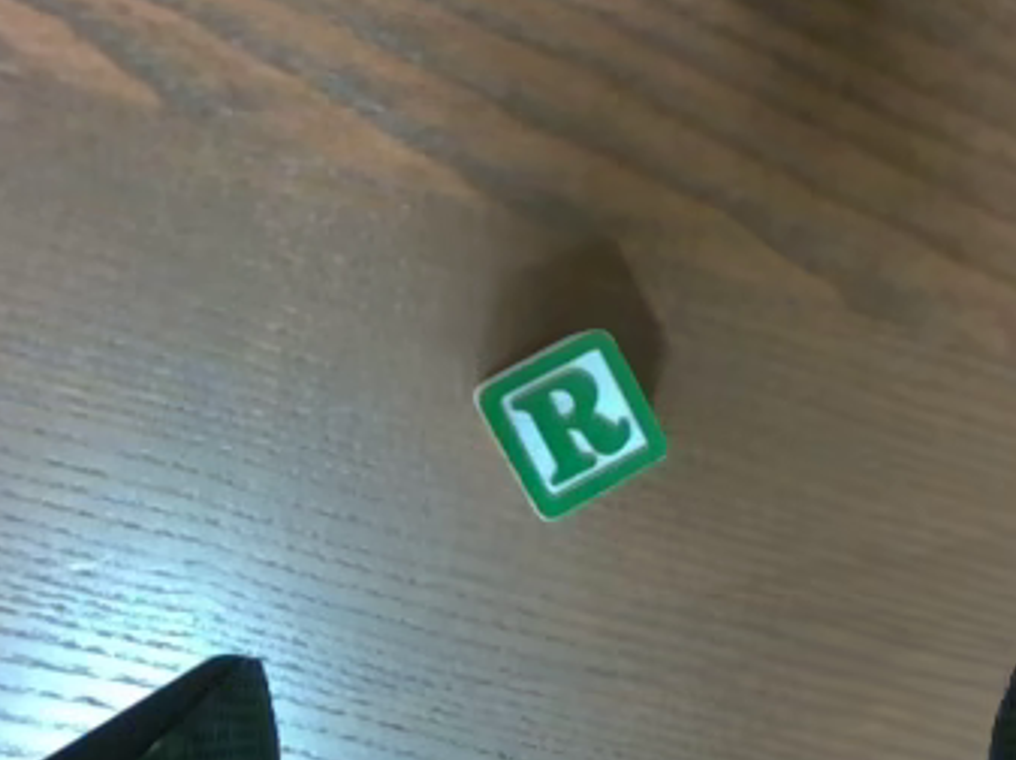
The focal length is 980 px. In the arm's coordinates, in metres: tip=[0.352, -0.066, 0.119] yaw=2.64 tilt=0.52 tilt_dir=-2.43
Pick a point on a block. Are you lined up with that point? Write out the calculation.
Block: pixel (568, 411)
Spot straight below the gripper: (508, 531)
Error right in the image ≈ 0.009 m
Error up in the image ≈ 0.028 m
Image right, in the arm's axes = (cos(yaw), sin(yaw)) = (cos(2.64), sin(2.64)) = (-0.877, 0.481)
Image up, in the arm's axes = (-sin(yaw), cos(yaw)) = (-0.481, -0.877)
Move = error right * image right + error up * image up = 0.009 * (-0.877, 0.481) + 0.028 * (-0.481, -0.877) = (-0.021, -0.020) m
New position = tip + move = (0.352, -0.066) + (-0.021, -0.020) = (0.331, -0.086) m
Length of the move = sqrt((-0.021)^2 + (-0.020)^2) = 0.029 m
Lined up (within 0.02 m)? 0.029 >= 0.02, so no
